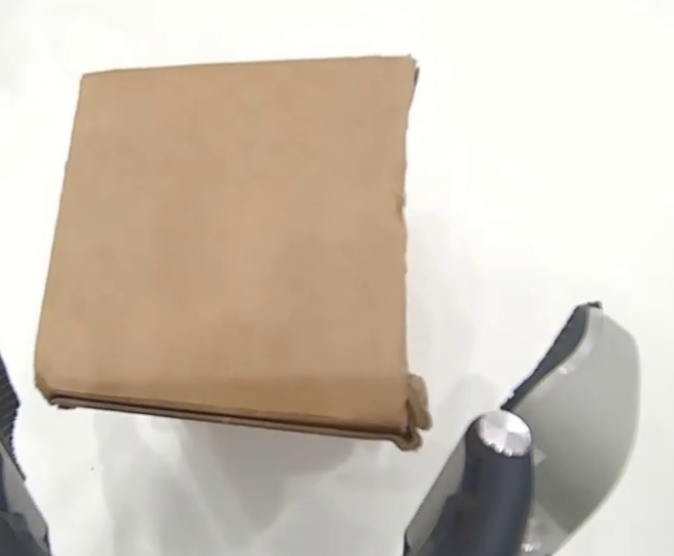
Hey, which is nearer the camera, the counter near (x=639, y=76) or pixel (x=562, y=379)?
Pixel (x=562, y=379)
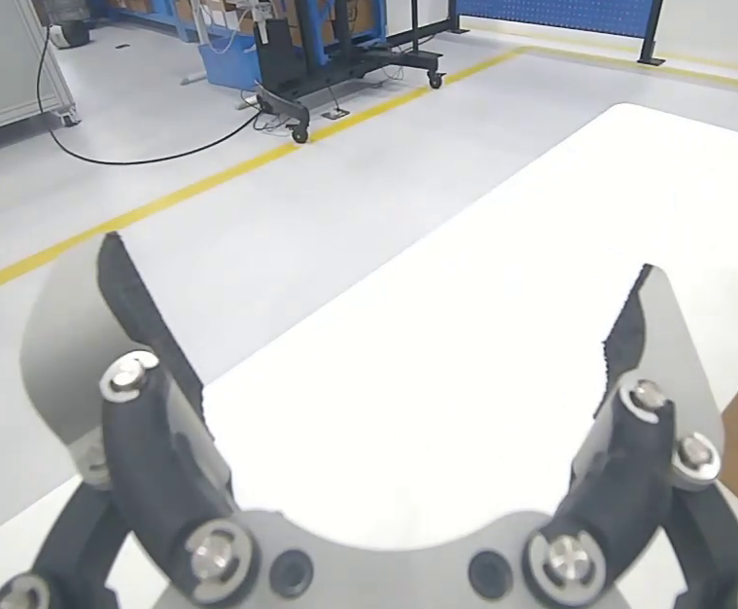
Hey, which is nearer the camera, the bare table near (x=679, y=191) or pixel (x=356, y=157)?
The bare table near (x=679, y=191)
